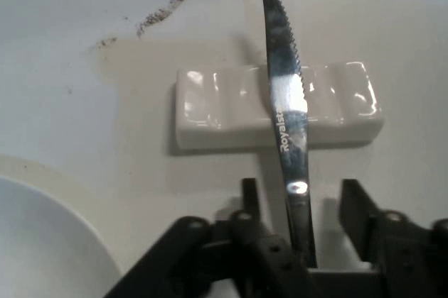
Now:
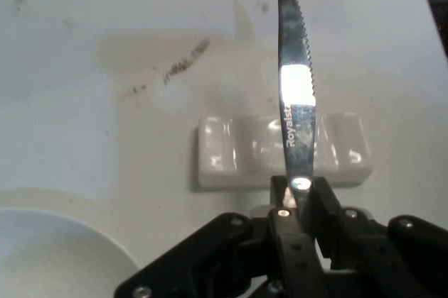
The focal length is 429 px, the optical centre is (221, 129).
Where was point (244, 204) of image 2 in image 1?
[232, 169]
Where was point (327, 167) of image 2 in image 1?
[329, 121]
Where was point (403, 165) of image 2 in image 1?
[417, 121]
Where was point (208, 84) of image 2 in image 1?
[188, 36]
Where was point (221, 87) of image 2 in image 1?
[204, 39]
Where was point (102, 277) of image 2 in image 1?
[60, 255]
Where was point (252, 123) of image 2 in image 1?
[240, 74]
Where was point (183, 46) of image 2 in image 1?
out of view
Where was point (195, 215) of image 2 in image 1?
[174, 182]
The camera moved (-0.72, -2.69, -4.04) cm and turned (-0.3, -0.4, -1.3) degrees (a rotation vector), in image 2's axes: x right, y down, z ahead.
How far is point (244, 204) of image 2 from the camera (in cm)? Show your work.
Same point in image 1: (232, 169)
Lens distortion: small
With the camera's turn undone = (232, 169) rotated by (0.3, 0.4, 1.3) degrees = (234, 167)
Shift in y = 167 − 204 = -37 px
Pixels from centre = 167 − 129 = 38 px
Depth = (focal length × move down − pixels from centre × move ahead) ÷ shift = (429 × (-2.69) − 38 × (-4.04)) ÷ (-37) = (-1154.01 − (-153.52)) ÷ (-37) = -1000.49 ÷ (-37) = 27.0 cm
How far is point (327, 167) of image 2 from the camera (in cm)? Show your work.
Same point in image 1: (329, 121)
Lens distortion: small
With the camera's turn undone = (329, 121) rotated by (0.3, 0.4, 1.3) degrees = (332, 121)
Shift in y = 121 − 167 = -46 px
Pixels from centre = 121 − 129 = -8 px
Depth = (focal length × move down − pixels from centre × move ahead) ÷ shift = (429 × (-2.69) − (-8) × (-4.04)) ÷ (-46) = (-1154.01 − 32.32) ÷ (-46) = -1186.33 ÷ (-46) = 25.8 cm
